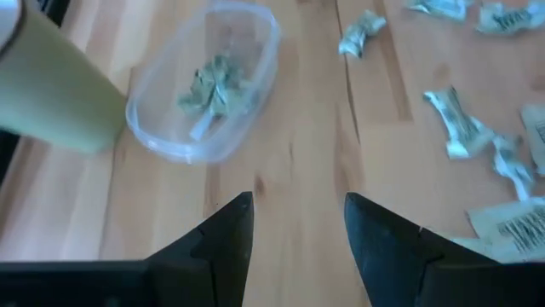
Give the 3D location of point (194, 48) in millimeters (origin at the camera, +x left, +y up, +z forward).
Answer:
(87, 117, 297)

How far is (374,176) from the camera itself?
20.9 cm

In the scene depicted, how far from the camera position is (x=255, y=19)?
0.298 metres

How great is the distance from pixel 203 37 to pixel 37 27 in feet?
0.476

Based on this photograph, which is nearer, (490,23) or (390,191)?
(390,191)

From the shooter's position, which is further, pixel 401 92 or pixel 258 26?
pixel 258 26

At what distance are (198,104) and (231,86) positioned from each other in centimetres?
3.6

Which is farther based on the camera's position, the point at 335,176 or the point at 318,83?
the point at 318,83

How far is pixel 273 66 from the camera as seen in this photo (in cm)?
25.6

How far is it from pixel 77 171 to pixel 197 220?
0.144 m

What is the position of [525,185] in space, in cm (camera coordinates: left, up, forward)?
(-16.3, -1.9, 17.7)

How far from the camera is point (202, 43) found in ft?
0.970

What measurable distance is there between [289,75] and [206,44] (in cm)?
10.3

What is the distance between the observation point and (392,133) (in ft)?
0.715

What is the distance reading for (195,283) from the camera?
0.049 m

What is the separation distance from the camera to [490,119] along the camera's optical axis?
0.206 meters

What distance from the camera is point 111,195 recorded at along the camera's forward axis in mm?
251
